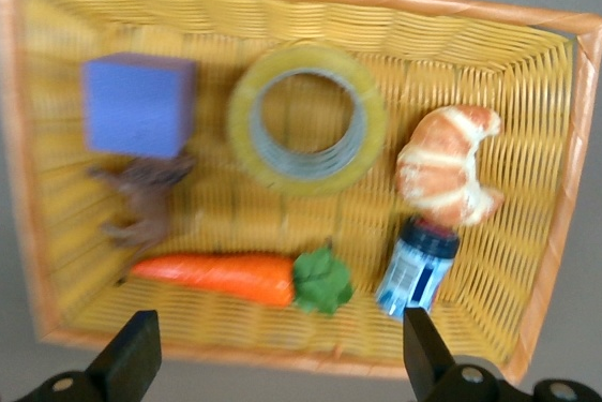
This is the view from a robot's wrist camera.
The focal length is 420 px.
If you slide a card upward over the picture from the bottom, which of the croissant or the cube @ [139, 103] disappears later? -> the cube
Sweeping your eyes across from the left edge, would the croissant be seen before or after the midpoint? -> after
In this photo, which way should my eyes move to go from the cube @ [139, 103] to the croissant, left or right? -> right
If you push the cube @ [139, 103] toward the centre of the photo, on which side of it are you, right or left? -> left
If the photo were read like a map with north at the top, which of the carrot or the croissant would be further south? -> the carrot
